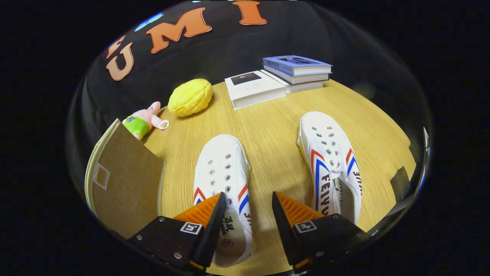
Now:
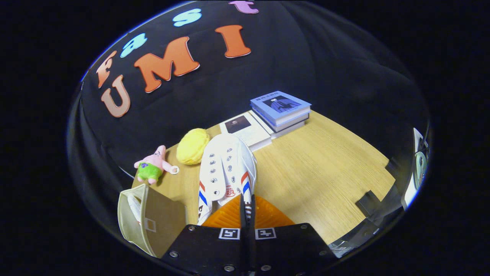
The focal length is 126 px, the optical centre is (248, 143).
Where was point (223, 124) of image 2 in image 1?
[229, 79]
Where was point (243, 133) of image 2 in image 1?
[251, 84]
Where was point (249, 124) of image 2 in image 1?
[260, 77]
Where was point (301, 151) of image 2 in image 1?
[323, 107]
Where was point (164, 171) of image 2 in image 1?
[152, 128]
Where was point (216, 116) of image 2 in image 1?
[221, 76]
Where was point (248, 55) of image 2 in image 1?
[263, 25]
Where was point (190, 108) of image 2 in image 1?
[195, 67]
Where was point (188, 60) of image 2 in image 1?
[201, 24]
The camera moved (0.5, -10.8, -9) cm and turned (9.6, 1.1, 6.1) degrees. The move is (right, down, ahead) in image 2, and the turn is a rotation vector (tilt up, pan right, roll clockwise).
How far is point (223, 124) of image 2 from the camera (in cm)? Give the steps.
In image 1: (229, 79)
Lens distortion: too large to triangulate
Estimated depth ≈ 59.6 cm
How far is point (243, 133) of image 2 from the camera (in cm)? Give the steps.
In image 1: (251, 84)
Lens distortion: too large to triangulate
Estimated depth ≈ 47.9 cm
